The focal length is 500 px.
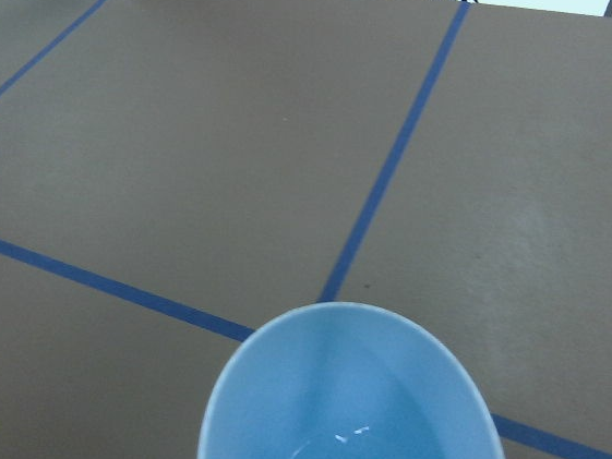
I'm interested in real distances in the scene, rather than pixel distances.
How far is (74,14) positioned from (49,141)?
21.6 cm

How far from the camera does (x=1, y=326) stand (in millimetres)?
330

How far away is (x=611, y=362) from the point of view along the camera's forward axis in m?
0.275

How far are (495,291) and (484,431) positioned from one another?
0.157 metres

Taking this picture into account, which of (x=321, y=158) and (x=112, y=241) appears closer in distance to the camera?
(x=112, y=241)

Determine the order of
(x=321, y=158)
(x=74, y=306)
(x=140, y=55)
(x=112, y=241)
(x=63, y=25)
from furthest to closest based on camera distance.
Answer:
(x=63, y=25) > (x=140, y=55) > (x=321, y=158) > (x=112, y=241) > (x=74, y=306)

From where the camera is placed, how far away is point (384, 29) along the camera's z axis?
48.6cm

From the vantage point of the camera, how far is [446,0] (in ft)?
1.653

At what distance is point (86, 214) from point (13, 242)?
0.184 ft

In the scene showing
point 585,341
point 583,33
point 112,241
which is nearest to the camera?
point 585,341

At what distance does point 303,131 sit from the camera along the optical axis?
0.411 meters

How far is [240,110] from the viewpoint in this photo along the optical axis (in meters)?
0.436

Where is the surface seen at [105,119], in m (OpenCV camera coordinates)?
(-0.181, -0.099, 0.450)

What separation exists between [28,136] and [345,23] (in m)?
0.317

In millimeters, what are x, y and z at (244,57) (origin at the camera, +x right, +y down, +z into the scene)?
(-59, -167, 484)

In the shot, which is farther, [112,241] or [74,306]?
[112,241]

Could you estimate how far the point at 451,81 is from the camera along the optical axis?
0.429m

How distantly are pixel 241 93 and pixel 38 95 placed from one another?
204 mm

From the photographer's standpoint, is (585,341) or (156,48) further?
(156,48)

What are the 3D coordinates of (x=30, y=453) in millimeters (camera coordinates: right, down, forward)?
(-154, 124, 278)

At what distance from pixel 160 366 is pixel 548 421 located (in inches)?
8.49

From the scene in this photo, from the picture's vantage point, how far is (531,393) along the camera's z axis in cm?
27.0

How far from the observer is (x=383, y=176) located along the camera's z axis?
373 millimetres
